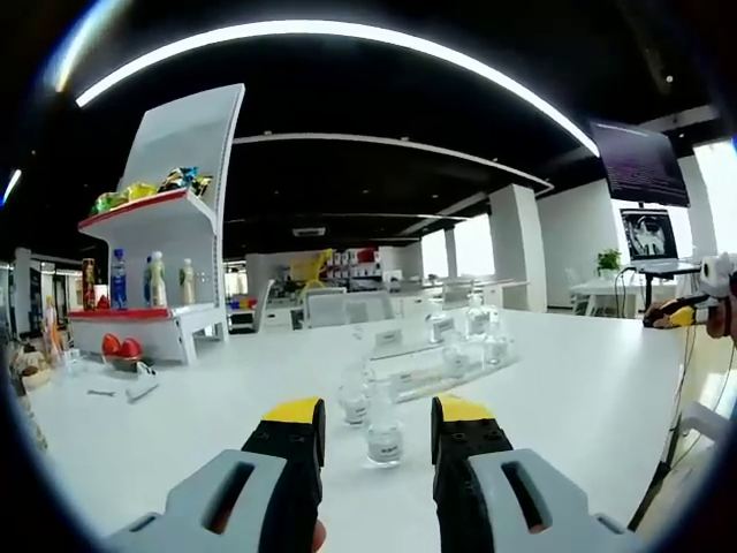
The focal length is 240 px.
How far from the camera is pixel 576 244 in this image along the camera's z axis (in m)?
3.621

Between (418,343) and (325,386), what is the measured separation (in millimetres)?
206

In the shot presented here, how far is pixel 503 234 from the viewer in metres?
4.113

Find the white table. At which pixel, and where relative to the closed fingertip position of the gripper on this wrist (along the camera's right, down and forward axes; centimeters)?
[554,392], offset (29.5, 13.3, 16.6)

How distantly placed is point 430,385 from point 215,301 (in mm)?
874

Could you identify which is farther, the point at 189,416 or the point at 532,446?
the point at 189,416

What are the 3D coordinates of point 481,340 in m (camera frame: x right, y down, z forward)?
(0.220, 0.124, 0.465)

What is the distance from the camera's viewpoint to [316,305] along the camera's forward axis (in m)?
1.193

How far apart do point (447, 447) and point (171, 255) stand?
1119 mm

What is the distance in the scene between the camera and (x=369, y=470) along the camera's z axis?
205 millimetres

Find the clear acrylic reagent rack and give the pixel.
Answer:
(433,366)

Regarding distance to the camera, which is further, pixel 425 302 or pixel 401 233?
pixel 401 233

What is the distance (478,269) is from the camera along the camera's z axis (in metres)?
5.141

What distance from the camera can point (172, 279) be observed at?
0.732 metres

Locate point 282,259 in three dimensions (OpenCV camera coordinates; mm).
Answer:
(-2297, -515, 5671)

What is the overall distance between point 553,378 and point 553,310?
5.064 metres

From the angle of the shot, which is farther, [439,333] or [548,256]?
[548,256]

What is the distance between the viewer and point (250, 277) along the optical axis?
540.5 cm

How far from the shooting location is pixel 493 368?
0.441 metres
